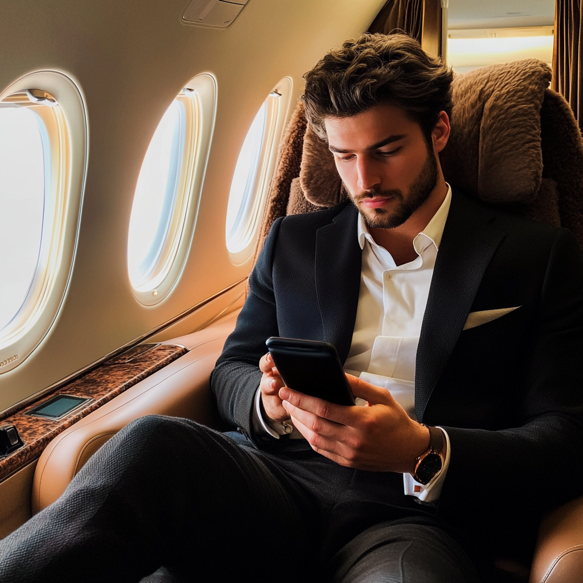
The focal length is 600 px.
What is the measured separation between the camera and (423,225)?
1.47 metres

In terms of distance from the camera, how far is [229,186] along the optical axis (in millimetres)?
2990

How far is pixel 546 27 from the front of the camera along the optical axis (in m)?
3.02

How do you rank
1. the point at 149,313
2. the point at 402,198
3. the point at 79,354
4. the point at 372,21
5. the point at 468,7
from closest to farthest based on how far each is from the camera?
1. the point at 402,198
2. the point at 79,354
3. the point at 149,313
4. the point at 468,7
5. the point at 372,21

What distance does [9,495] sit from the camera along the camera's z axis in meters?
1.41

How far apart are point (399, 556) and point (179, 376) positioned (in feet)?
2.83

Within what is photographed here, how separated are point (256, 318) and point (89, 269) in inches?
30.8

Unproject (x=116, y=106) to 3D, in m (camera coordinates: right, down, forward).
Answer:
(-0.53, -0.56, 1.83)

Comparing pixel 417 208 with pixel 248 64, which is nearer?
pixel 417 208

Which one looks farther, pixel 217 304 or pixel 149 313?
pixel 217 304

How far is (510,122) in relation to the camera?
144 cm

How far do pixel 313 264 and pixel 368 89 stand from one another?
0.44m

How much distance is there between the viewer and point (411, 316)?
136 centimetres

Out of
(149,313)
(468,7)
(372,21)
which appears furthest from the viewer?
(372,21)

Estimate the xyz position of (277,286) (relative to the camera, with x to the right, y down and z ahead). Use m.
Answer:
(-0.04, -0.01, 1.52)

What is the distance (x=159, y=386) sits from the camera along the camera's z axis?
63.4 inches

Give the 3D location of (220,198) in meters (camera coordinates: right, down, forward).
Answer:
(-0.35, -0.45, 2.94)

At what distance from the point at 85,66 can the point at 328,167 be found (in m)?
0.71

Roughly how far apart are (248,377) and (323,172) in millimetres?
599

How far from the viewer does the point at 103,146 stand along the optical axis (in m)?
1.87

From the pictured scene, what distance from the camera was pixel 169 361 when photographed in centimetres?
205

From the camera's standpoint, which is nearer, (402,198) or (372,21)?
(402,198)

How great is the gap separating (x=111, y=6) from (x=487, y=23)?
2132mm
